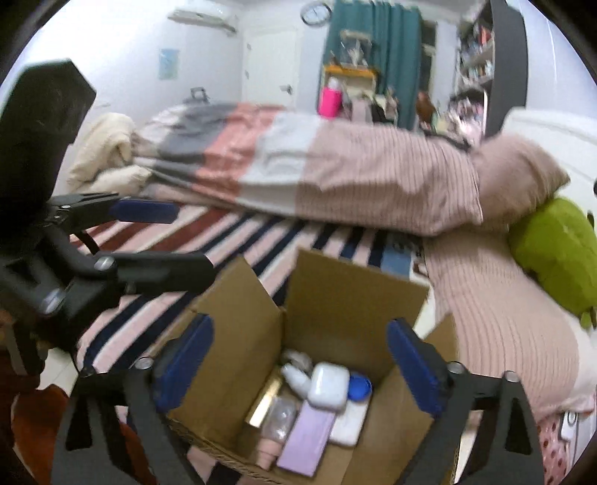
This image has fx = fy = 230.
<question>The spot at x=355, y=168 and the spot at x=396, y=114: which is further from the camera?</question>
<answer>the spot at x=396, y=114</answer>
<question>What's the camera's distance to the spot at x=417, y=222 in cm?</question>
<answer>about 45.2 cm</answer>
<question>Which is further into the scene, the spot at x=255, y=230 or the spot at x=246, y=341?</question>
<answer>the spot at x=255, y=230</answer>
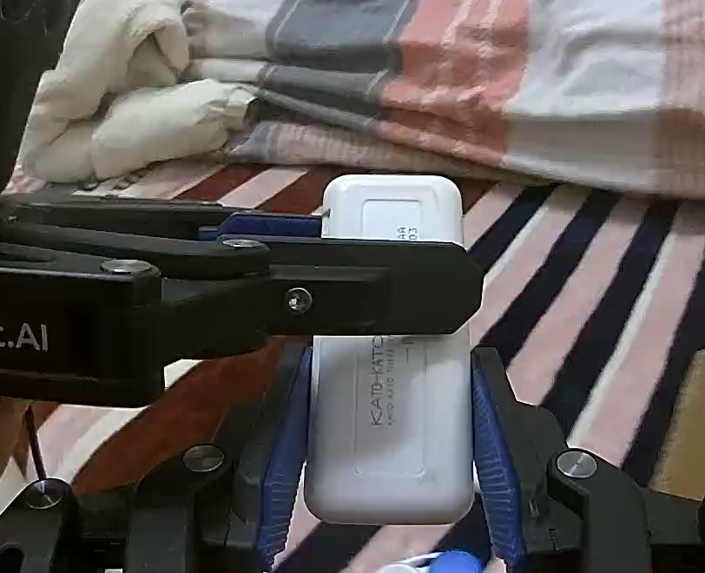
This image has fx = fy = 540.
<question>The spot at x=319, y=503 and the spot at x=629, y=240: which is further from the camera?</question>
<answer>the spot at x=629, y=240</answer>
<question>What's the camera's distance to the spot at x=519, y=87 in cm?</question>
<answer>about 51.8 cm</answer>
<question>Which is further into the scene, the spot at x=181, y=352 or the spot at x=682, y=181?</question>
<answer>the spot at x=682, y=181</answer>
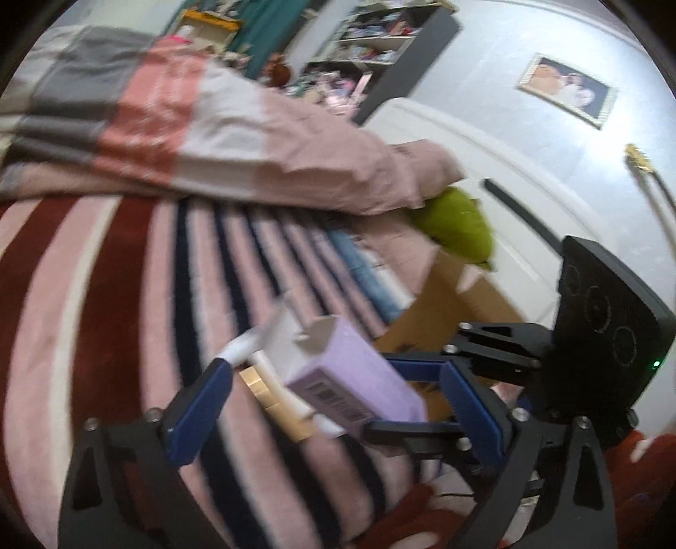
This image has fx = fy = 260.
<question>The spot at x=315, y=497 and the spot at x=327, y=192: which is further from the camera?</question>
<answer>the spot at x=327, y=192</answer>
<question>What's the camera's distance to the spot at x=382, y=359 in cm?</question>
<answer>about 13.6 cm</answer>
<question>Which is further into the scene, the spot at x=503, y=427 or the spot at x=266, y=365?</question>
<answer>the spot at x=266, y=365</answer>
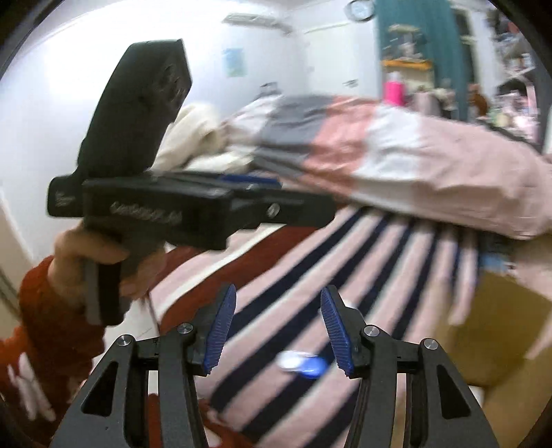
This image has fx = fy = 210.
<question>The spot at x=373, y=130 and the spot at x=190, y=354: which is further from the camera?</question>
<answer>the spot at x=373, y=130</answer>
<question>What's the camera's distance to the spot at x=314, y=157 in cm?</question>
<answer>about 57.8 cm</answer>
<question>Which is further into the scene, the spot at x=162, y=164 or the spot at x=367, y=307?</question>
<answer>the spot at x=162, y=164</answer>
